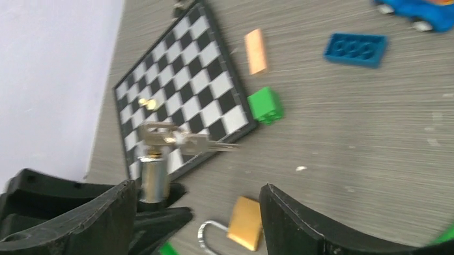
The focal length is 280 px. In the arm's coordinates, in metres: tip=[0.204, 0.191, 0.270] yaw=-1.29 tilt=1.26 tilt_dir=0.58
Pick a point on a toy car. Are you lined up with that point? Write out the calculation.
Toy car: at (434, 15)
Spot straight below the gripper: (345, 213)
Offset right in the picture ≈ 0.117 m
Offset up in the picture ≈ 0.189 m
Picture right, in the arm's axes = (cos(yaw), sin(yaw)) = (cos(-1.29), sin(-1.29)) = (0.277, -0.961)
Picture up, in the arm's axes = (-sin(yaw), cos(yaw)) = (0.961, 0.277)
Move = offset right * picture right + offset up * picture up = 0.117 * (0.277, -0.961) + 0.189 * (0.961, 0.277) = (0.214, -0.060) m
Goal = tip + move = (0.204, 0.191) + (0.214, -0.060) = (0.418, 0.131) m
Length of the move = sqrt(0.214^2 + (-0.060)^2) = 0.222 m
Lined up (within 0.02 m)? 0.222 >= 0.02, so no
